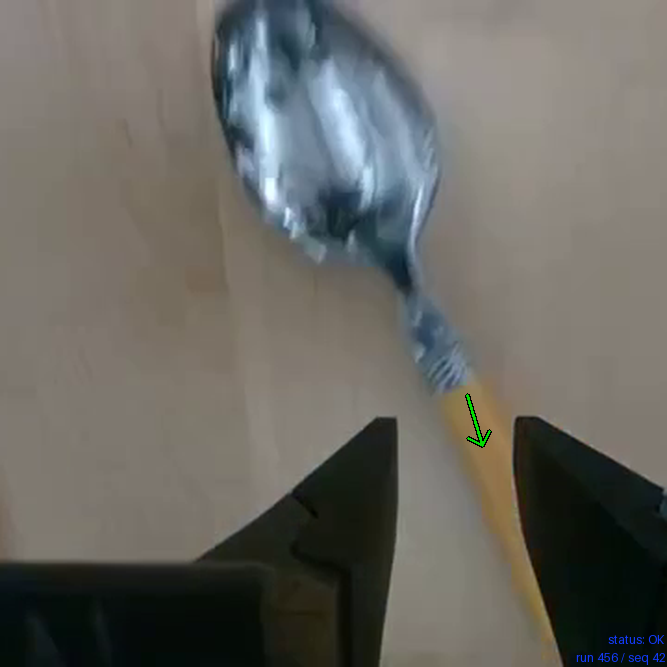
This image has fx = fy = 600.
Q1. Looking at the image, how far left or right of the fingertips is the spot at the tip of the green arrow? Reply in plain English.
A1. The left-right offset of the spot at the tip of the green arrow with respect to the end effector is 12 mm to the right.

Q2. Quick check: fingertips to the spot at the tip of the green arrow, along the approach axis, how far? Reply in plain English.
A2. Along the tool axis, the spot at the tip of the green arrow sits beyond the tool tip by 41 mm.

